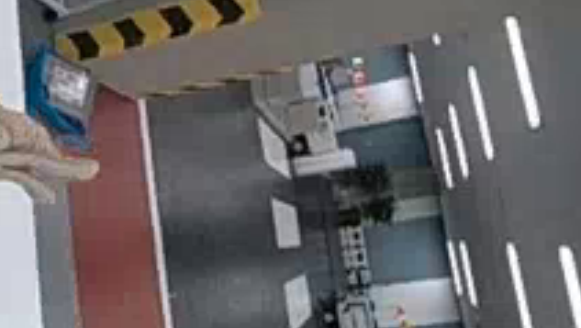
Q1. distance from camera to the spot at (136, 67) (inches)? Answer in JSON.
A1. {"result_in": 95.4}

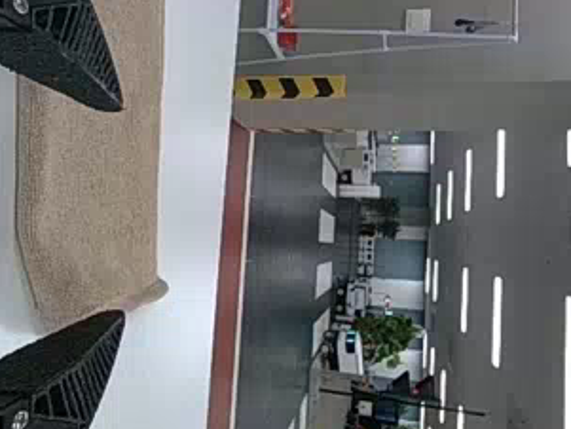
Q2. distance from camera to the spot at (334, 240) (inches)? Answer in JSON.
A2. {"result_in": 338.0}

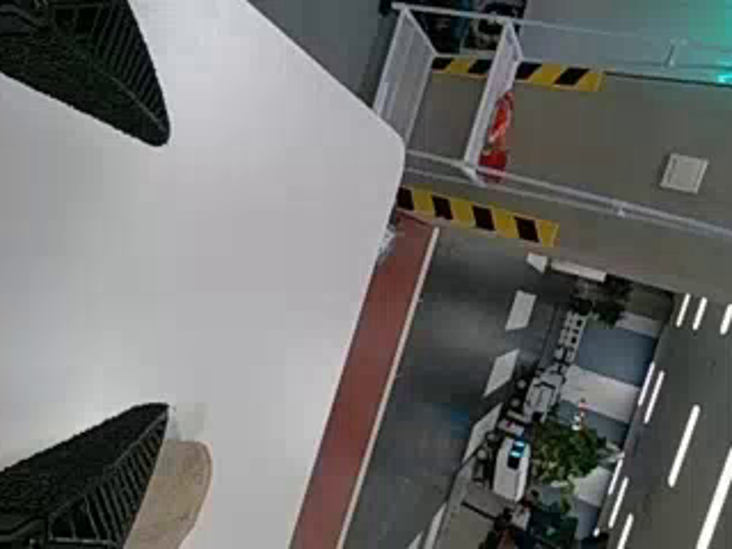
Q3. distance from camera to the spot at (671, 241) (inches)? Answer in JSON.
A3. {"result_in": 69.7}

